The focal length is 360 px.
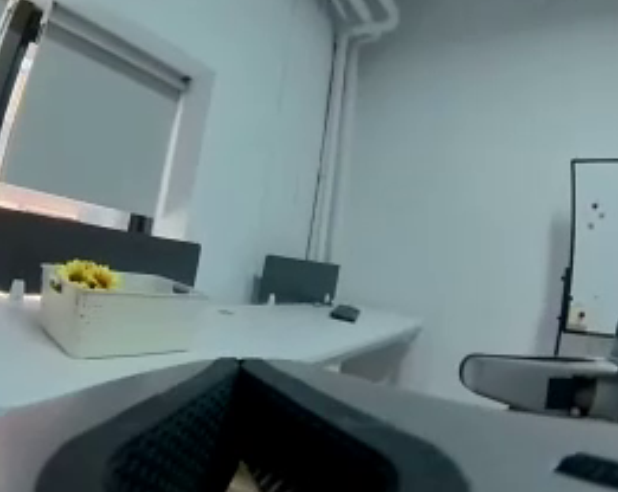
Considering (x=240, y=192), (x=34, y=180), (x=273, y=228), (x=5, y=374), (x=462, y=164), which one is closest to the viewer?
(x=5, y=374)

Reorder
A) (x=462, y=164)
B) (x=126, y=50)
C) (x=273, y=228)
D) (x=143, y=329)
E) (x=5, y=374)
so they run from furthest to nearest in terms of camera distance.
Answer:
(x=462, y=164)
(x=273, y=228)
(x=126, y=50)
(x=143, y=329)
(x=5, y=374)

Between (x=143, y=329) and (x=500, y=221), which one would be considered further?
(x=500, y=221)

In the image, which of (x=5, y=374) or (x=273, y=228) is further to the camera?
(x=273, y=228)

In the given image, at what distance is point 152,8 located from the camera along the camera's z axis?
106.7 cm

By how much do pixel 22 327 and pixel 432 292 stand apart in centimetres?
215.4

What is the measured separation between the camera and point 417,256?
7.626 feet

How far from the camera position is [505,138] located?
7.033ft

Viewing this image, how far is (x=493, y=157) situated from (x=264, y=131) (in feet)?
4.799

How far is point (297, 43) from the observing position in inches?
76.59

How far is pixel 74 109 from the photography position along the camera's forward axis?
1.044m

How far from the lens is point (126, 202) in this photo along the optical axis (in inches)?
51.64

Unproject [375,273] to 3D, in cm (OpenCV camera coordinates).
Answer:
(44.0, 18.3, 242.2)

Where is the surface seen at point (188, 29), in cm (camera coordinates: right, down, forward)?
(-47.1, -88.7, 123.2)

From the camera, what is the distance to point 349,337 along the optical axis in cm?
140.4

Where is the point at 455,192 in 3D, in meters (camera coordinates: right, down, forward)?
(0.942, -0.319, 2.255)

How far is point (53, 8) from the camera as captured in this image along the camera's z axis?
860 mm

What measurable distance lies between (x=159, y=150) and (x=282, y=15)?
1.121 m

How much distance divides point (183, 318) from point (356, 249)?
181.0cm

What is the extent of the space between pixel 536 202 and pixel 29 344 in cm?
246.9

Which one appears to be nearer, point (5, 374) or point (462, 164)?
point (5, 374)

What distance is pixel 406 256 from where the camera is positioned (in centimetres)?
235.1

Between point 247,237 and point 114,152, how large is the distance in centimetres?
75.8
